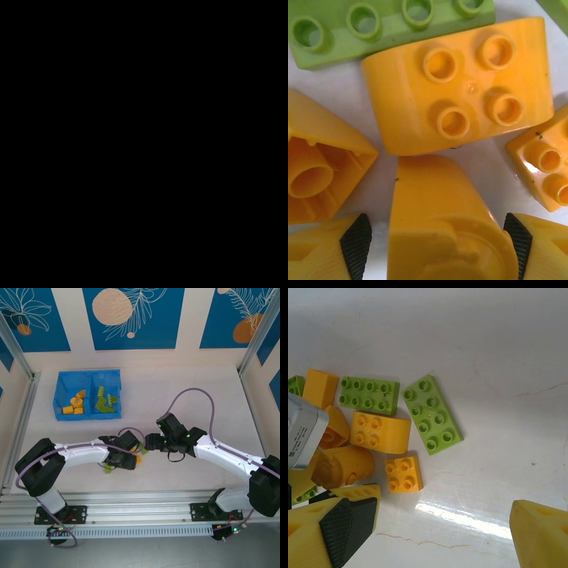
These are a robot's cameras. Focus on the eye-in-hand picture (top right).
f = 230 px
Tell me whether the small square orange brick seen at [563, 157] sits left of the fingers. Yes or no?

No

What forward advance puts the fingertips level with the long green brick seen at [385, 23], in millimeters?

6

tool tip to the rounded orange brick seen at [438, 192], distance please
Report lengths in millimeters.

39

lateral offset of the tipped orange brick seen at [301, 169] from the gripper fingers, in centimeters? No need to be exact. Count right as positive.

-4

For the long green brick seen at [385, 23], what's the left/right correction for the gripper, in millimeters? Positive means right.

-15

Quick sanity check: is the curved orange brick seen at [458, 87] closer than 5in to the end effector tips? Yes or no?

Yes

